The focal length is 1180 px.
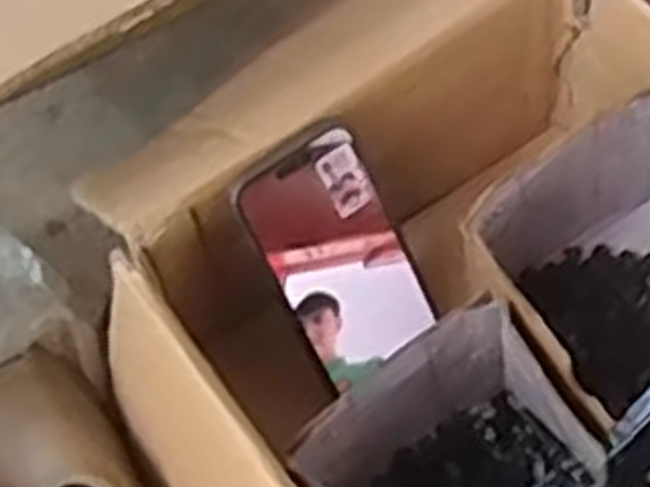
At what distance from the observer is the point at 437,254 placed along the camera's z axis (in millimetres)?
699

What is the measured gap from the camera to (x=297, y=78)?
619 mm

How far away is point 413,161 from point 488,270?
11.2 centimetres

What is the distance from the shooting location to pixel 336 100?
0.60 metres

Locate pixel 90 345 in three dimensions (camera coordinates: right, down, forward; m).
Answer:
(-0.118, 0.052, 0.623)

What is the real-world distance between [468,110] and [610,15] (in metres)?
0.09

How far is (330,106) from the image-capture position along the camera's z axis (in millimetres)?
597

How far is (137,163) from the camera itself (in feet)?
2.11

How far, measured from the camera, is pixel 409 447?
61.4 cm

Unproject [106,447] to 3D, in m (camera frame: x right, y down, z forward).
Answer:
(-0.104, 0.098, 0.589)

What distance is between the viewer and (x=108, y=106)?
2.530ft

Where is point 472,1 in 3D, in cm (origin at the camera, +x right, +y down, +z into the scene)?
(7.8, -12.8, 61.6)

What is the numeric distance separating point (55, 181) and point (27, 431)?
0.704 feet

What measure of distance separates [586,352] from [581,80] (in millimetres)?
167

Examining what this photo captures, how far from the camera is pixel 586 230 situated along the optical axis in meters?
0.68

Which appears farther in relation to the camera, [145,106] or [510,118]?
[145,106]

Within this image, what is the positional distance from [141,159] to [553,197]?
0.726 feet

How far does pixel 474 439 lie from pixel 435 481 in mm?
34

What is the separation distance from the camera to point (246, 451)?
0.50 meters
